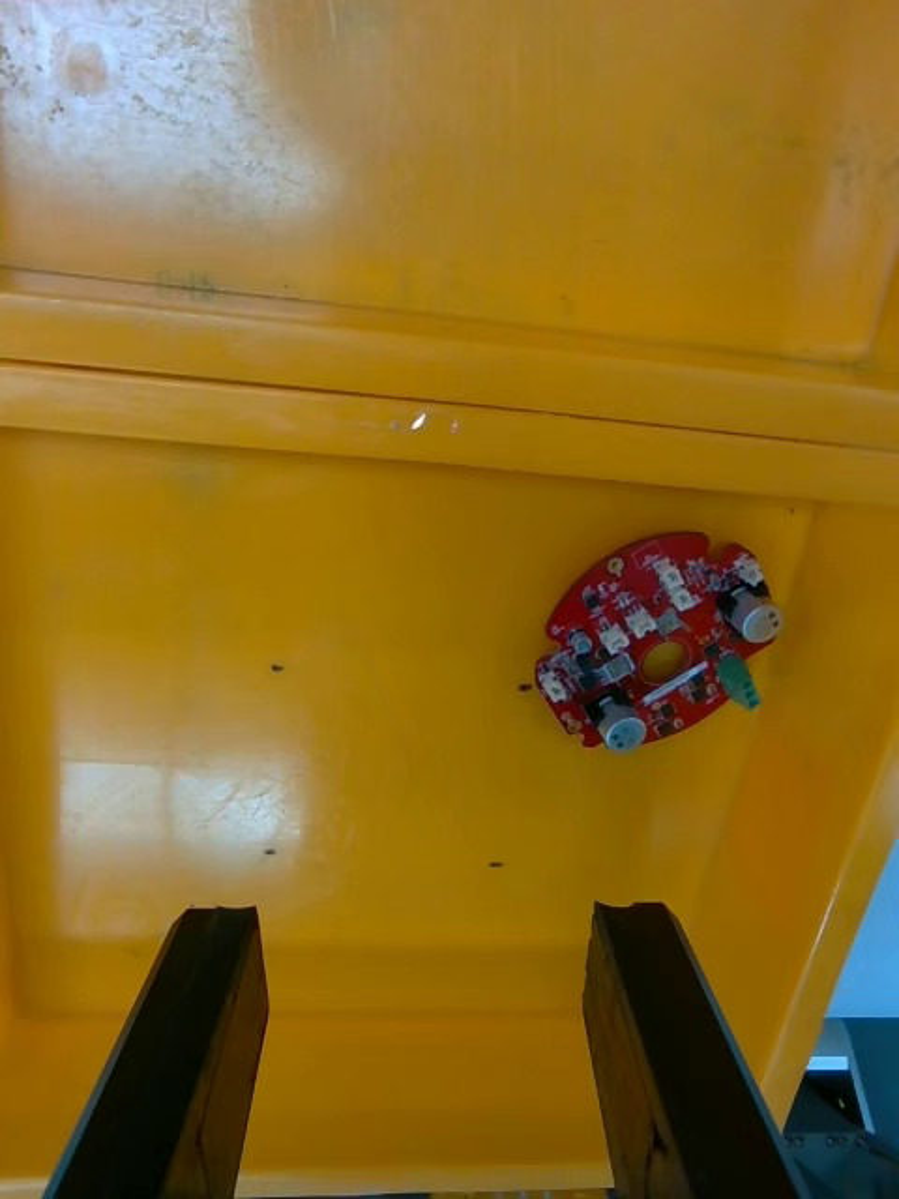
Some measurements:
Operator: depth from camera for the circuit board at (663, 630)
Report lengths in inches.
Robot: It's 10.6 in away.
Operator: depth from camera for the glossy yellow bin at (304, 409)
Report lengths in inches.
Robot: It's 7.1 in away.
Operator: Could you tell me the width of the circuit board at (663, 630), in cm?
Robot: I'd put it at 8.7 cm.
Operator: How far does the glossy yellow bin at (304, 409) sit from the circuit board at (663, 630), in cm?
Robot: My estimate is 15.8 cm.
